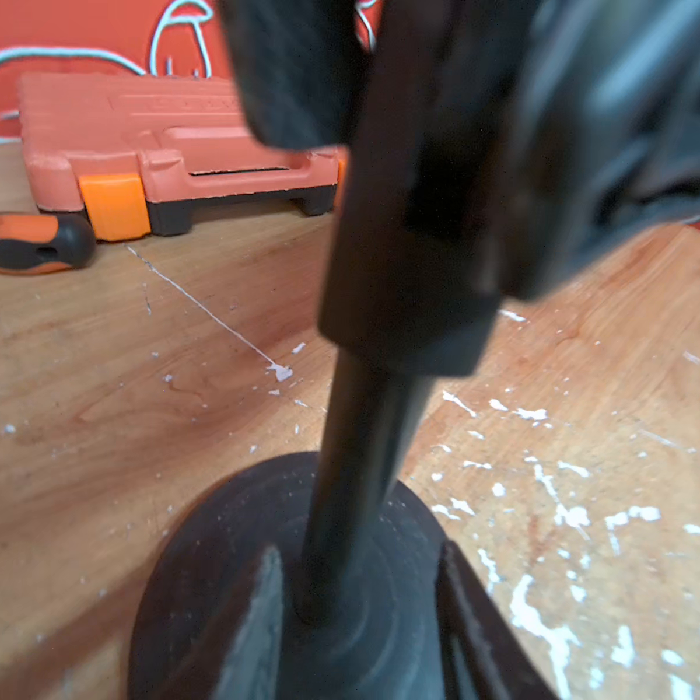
> Sliding the orange tool case @ (137, 147) straight sideways out of the frame, which way is the longer trip, right or left?
A: left
B: right
B: right
> Relative to the orange screwdriver @ (17, 244), does the gripper go toward or away from it when sliding slightly right in the camera's view?
A: away from
B: toward
A: away from
> Which side of the orange screwdriver @ (17, 244) is its far side from the gripper, right or left, as the camera sees it?
A: left
B: right
A: left
